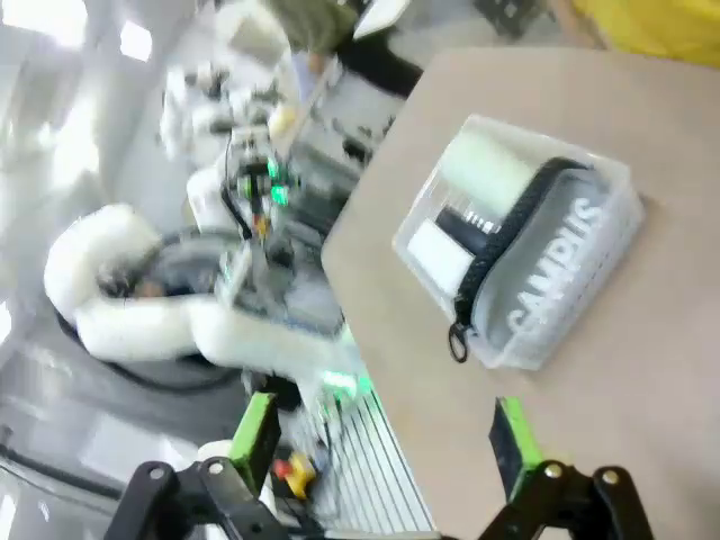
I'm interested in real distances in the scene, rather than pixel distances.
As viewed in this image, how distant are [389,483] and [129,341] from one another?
1.905ft

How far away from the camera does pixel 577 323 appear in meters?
0.355

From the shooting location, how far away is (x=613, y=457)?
0.270 metres

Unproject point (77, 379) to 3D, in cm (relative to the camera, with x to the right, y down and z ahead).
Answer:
(-224.8, 79.9, 261.1)

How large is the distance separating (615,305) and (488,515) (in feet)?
0.796

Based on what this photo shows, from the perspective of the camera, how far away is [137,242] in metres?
0.800

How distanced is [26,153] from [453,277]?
10.016ft

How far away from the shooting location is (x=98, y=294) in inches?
28.85

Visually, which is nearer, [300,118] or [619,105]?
[619,105]

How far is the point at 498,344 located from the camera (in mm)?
354

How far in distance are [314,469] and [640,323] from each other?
828 millimetres

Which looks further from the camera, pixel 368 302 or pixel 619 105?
pixel 368 302

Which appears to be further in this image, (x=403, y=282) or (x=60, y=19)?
(x=60, y=19)

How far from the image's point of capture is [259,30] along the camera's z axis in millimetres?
4332

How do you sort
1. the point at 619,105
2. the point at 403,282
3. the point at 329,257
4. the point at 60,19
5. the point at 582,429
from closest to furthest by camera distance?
the point at 582,429
the point at 619,105
the point at 403,282
the point at 329,257
the point at 60,19

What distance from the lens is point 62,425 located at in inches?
90.46

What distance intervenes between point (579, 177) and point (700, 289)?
0.475ft

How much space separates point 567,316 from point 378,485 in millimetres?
549

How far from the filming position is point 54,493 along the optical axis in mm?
1777

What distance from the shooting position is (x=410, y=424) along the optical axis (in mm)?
516

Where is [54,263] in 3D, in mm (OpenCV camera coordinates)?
(-629, -31, 671)

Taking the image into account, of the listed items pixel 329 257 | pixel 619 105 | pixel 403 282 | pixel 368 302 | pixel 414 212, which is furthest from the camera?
pixel 329 257

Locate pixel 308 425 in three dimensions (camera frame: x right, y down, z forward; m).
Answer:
(-0.140, 0.395, 1.043)
